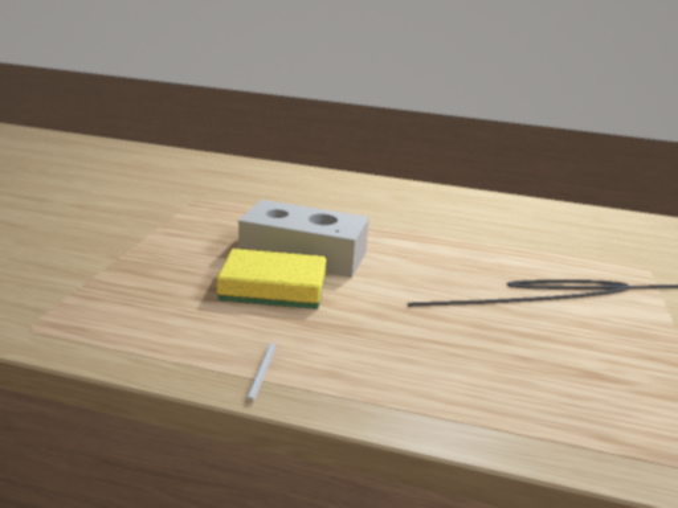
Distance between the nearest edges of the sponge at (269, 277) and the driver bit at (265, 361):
6.6 cm
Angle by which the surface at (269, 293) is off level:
88 degrees
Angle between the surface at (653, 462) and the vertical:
87 degrees
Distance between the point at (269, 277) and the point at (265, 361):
10.2 cm
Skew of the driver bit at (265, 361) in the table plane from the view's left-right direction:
82 degrees
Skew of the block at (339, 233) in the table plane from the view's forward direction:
76 degrees
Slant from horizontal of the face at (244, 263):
0 degrees
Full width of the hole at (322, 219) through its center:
3.1 cm
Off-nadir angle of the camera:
64 degrees
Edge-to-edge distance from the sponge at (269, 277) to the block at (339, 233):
1.2 cm
